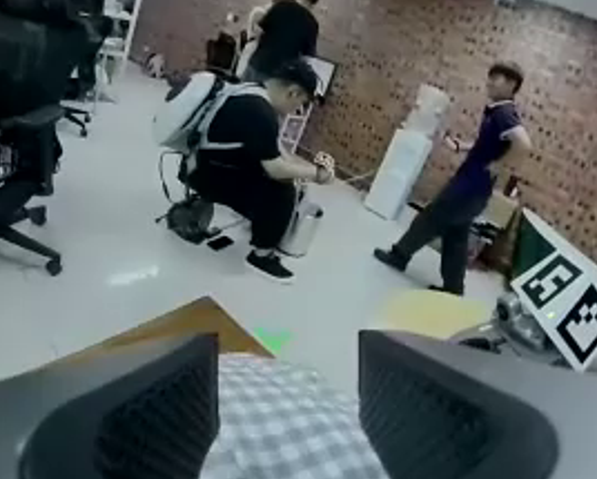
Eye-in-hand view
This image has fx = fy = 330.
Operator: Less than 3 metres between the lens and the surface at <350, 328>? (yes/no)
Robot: Yes
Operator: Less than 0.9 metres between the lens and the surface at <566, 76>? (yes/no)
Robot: No
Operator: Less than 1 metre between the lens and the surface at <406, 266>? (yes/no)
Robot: No
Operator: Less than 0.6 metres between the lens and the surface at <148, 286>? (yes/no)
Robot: No
